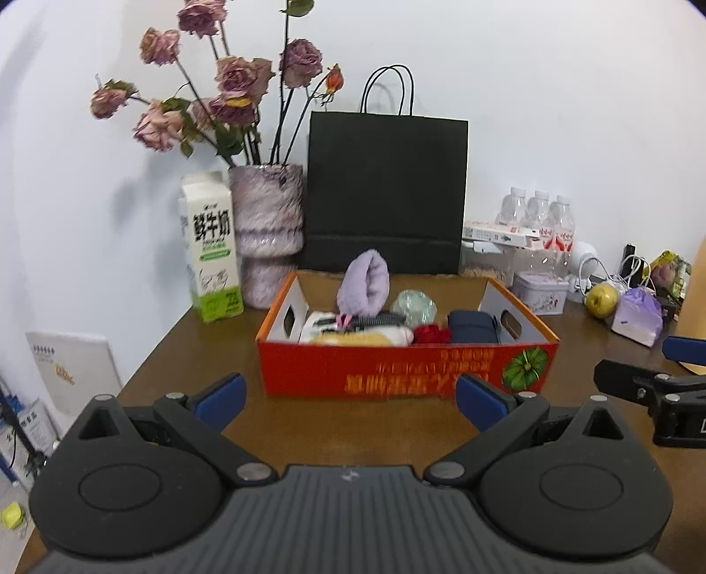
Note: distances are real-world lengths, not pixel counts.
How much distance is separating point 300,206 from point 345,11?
412mm

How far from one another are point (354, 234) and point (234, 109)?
0.26m

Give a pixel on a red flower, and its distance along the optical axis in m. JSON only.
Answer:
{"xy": [430, 333], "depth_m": 0.400}

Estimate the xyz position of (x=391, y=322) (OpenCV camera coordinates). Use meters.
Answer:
(0.048, 0.035, 0.399)

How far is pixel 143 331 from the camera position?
0.68 meters

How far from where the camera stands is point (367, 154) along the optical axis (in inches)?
18.61

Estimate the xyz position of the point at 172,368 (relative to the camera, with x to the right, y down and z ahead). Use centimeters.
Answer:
(-23.0, 9.5, 37.2)

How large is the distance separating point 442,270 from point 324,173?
0.24 m

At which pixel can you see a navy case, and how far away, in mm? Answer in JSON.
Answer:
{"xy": [472, 326], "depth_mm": 425}

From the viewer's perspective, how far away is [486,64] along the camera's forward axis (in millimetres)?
501

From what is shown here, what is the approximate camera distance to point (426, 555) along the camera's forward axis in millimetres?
37

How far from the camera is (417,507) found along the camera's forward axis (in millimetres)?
49

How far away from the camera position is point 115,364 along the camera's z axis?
716 mm

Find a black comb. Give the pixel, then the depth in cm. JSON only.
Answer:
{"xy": [375, 318], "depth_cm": 39.6}

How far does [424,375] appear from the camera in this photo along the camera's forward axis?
321 millimetres

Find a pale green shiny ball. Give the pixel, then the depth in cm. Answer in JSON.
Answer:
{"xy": [414, 304], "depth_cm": 44.6}

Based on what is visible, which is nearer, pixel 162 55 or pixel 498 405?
pixel 498 405

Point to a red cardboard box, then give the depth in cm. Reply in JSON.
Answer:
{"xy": [397, 368], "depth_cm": 31.7}

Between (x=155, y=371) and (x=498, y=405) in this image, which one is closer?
(x=498, y=405)

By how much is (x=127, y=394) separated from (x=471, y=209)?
65.8 centimetres

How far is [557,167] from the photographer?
57.7cm

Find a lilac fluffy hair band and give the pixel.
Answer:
[363, 282]
